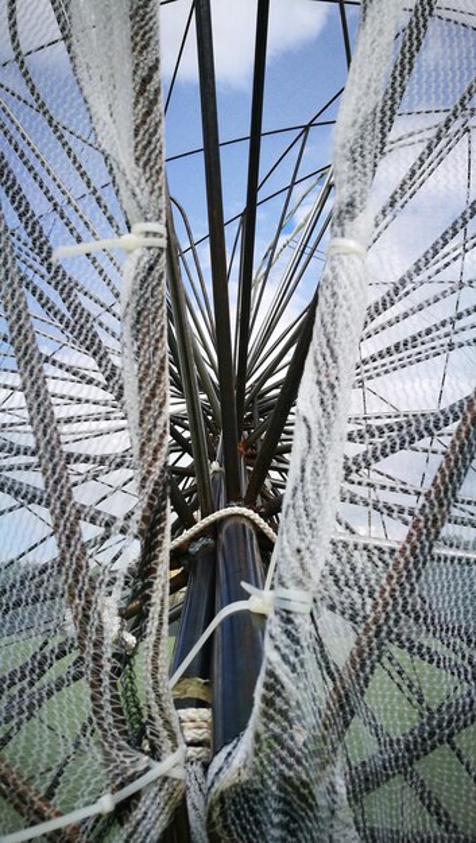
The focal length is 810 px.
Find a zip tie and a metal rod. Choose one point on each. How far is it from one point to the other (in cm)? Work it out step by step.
Zip tie: pixel (119, 241), depth ~ 64.8 cm
Metal rod: pixel (189, 371), depth ~ 100.0 cm
Gap in the image plane ~ 8.8 cm
Depth gap = 100.0 - 64.8 = 35.2 cm
Total distance = sqrt(gap in the image plane**2 + depth gap**2) = sqrt(8.8**2 + 35.2**2) = 36.3 cm
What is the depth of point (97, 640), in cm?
64.4
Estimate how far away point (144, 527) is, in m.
0.658
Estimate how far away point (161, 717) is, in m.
0.642
